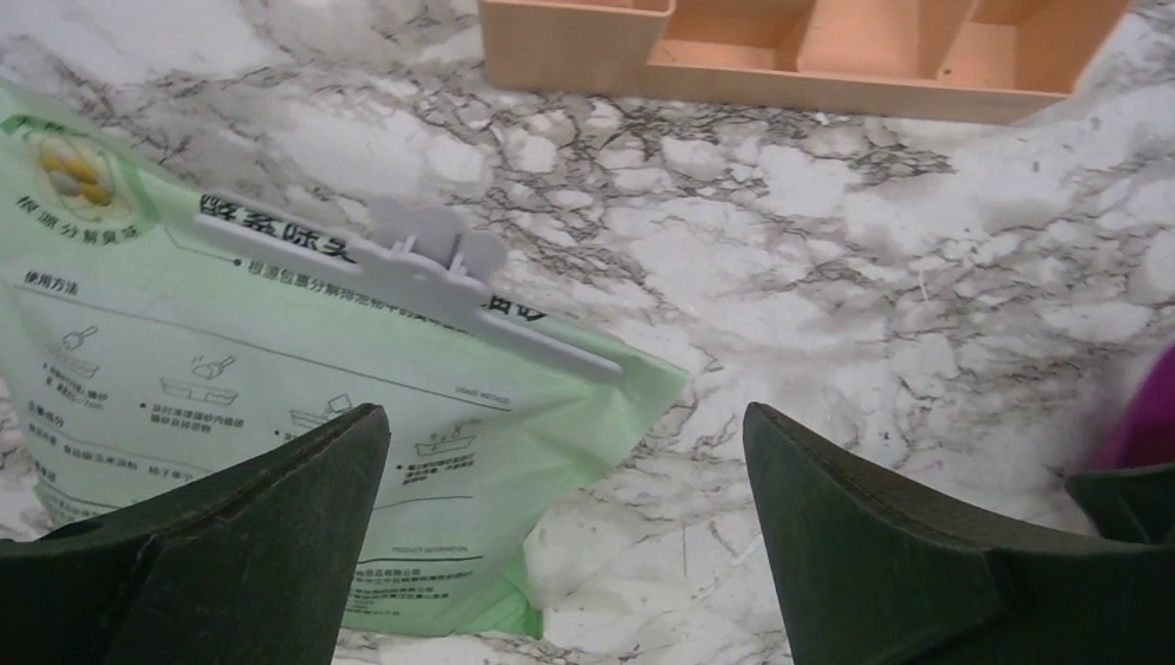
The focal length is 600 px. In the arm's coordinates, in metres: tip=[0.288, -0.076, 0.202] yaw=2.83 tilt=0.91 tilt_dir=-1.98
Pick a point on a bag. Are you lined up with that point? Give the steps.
Bag: at (184, 352)
Going straight down, the gripper lands at: (546, 397)
Offset right in the picture ~ -0.127 m
Offset up in the picture ~ 0.017 m
Picture right, in the arm's axes = (cos(yaw), sin(yaw)) = (cos(2.83), sin(2.83)) = (-0.952, 0.307)
Picture up, in the arm's axes = (-sin(yaw), cos(yaw)) = (-0.307, -0.952)
Move = offset right * picture right + offset up * picture up = -0.127 * (-0.952, 0.307) + 0.017 * (-0.307, -0.952) = (0.116, -0.055) m
Goal = tip + move = (0.288, -0.076) + (0.116, -0.055) = (0.404, -0.131) m
Length of the move = sqrt(0.116**2 + (-0.055)**2) = 0.128 m
Lined up (within 0.02 m)? 0.128 >= 0.02, so no
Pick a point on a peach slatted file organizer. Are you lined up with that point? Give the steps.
Peach slatted file organizer: at (977, 61)
Going straight down, the gripper lands at: (546, 397)
Offset right in the picture ~ 0.271 m
Offset up in the picture ~ 0.199 m
Picture right, in the arm's axes = (cos(yaw), sin(yaw)) = (cos(2.83), sin(2.83)) = (-0.952, 0.307)
Picture up, in the arm's axes = (-sin(yaw), cos(yaw)) = (-0.307, -0.952)
Move = offset right * picture right + offset up * picture up = 0.271 * (-0.952, 0.307) + 0.199 * (-0.307, -0.952) = (-0.319, -0.106) m
Goal = tip + move = (0.288, -0.076) + (-0.319, -0.106) = (-0.031, -0.182) m
Length of the move = sqrt((-0.319)**2 + (-0.106)**2) = 0.336 m
Lined up (within 0.02 m)? 0.336 >= 0.02, so no
